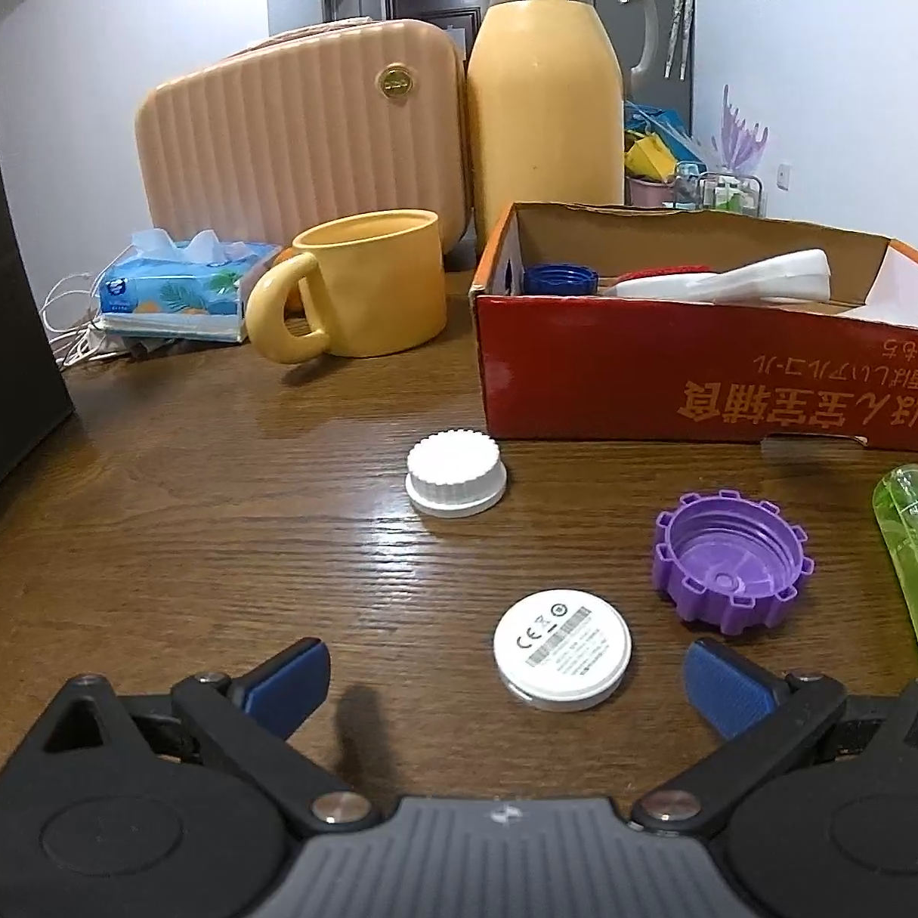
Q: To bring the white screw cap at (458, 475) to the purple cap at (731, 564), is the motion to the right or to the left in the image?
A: Right.
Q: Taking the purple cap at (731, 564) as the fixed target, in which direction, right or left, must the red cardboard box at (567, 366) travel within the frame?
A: Right.
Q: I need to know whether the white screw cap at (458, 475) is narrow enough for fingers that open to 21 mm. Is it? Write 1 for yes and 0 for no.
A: 0
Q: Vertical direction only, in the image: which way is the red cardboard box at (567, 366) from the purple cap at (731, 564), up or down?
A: Up.
